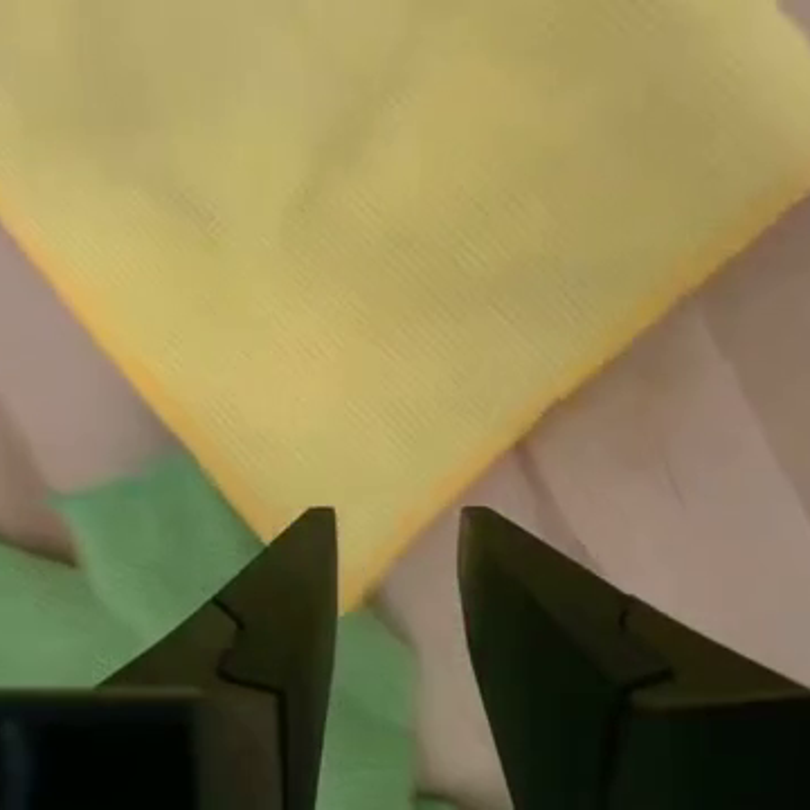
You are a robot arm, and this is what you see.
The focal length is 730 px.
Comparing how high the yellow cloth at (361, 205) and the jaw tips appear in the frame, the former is higher.
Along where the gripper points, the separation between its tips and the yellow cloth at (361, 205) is 2.9 in.
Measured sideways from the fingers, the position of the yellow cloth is 0.2 in left.
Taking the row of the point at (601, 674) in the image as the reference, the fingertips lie above it.
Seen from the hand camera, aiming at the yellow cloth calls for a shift up.
